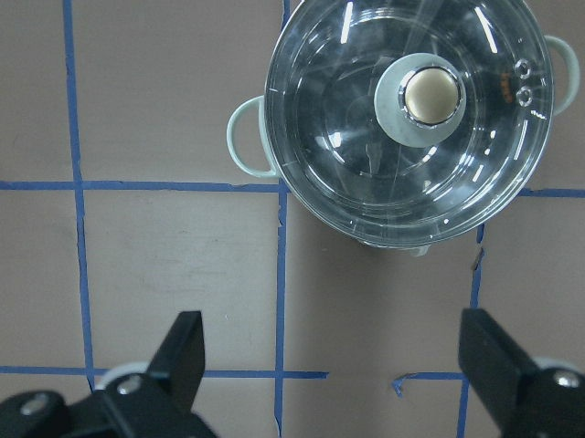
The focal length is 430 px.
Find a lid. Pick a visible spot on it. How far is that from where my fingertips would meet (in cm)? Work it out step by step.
Where the fingertips would meet: pixel (330, 321), depth ≈ 15.9 cm
Lid: pixel (409, 113), depth ≈ 30.2 cm
Forward = object depth - fingertip depth = 30.2 - 15.9 = 14.3 cm
Right of the fingertips ≈ 6.6 cm
Down from the fingertips ≈ -11.2 cm
Total distance = √(forward² + right² + down²) = √(14.3² + 6.6² + (-11.2)²) = 19.3 cm
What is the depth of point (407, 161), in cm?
44.5
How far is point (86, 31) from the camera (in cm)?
46.8
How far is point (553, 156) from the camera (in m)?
0.498
